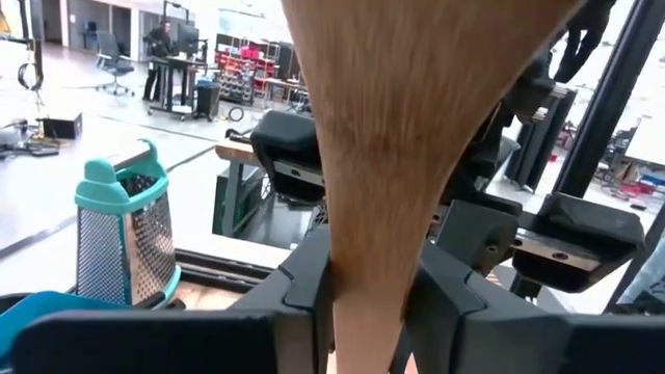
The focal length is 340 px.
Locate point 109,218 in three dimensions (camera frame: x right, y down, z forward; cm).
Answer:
(-28.7, 3.7, 42.5)

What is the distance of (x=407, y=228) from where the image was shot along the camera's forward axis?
0.245 ft

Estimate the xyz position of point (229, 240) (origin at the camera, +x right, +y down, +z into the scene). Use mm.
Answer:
(-243, 117, 772)

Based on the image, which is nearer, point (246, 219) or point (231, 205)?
point (231, 205)

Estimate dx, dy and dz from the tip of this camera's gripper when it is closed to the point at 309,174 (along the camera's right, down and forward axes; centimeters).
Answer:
(-2.5, -2.8, 8.5)

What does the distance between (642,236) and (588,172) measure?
465 mm

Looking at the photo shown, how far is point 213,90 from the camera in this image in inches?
192.37

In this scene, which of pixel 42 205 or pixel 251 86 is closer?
pixel 42 205

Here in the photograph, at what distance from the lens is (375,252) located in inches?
3.10

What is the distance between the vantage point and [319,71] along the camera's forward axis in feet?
0.21

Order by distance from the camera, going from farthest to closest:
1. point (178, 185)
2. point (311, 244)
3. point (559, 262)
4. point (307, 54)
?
point (178, 185), point (559, 262), point (311, 244), point (307, 54)

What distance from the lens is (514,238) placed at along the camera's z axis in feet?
0.55

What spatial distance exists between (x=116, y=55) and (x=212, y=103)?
1.48m

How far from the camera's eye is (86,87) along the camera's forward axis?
15.436ft

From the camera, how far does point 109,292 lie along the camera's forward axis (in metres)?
0.46

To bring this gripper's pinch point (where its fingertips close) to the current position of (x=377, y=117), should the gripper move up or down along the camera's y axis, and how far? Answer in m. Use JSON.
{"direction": "up", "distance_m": 0.033}

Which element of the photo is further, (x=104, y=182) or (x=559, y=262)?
(x=104, y=182)

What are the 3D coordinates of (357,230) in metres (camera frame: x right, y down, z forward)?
(0.005, 0.009, 0.077)

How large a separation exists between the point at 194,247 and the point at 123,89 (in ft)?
17.53

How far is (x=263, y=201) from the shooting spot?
2563mm

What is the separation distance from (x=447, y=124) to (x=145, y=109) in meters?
5.74

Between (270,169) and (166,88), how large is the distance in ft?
17.88

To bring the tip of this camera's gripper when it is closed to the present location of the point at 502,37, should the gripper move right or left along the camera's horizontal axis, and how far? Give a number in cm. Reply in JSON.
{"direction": "right", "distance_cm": 1.8}

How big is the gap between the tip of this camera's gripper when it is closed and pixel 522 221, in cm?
10.4

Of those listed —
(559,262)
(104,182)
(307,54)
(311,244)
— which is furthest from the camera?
(104,182)

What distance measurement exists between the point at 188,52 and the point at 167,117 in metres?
0.99

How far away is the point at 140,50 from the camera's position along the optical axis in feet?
15.94
